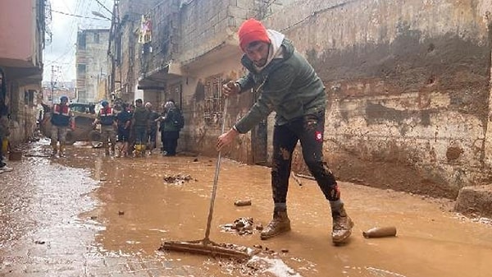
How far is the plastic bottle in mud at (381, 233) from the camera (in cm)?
306.1
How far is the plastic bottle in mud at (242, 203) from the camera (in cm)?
433.2
